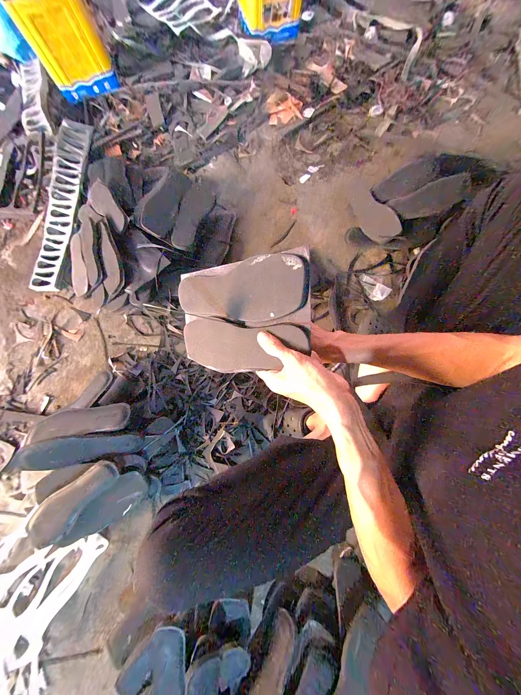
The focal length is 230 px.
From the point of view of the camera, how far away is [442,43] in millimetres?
1034

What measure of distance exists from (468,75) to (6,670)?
2.550 m

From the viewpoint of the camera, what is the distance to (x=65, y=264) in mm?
791

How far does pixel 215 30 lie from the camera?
0.997m

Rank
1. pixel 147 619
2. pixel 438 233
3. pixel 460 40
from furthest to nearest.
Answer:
pixel 460 40 → pixel 438 233 → pixel 147 619

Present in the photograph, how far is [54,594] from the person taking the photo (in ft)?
1.860

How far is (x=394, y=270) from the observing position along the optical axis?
2.464ft

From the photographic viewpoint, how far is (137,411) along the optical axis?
23.96 inches

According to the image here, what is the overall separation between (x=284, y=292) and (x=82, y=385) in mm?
718

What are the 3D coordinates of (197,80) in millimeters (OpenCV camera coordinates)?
(-249, -1058, 900)

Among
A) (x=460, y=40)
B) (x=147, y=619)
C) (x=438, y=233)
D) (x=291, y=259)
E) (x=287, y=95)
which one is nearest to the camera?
(x=291, y=259)

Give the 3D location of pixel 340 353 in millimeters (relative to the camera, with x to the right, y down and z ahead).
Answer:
(134, 10, 379)

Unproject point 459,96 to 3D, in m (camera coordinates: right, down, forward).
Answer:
(0.869, -1.096, 0.992)

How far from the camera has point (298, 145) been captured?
0.970 meters

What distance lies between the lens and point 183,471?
0.612 meters

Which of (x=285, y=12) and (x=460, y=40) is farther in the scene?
(x=460, y=40)

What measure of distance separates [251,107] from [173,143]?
0.355 m

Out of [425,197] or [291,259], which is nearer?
[291,259]

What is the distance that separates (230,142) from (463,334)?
1087mm

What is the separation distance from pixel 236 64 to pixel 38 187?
0.962m

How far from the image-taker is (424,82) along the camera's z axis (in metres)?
1.008

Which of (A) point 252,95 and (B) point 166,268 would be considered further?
(A) point 252,95

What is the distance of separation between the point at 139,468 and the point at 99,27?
1.610 meters
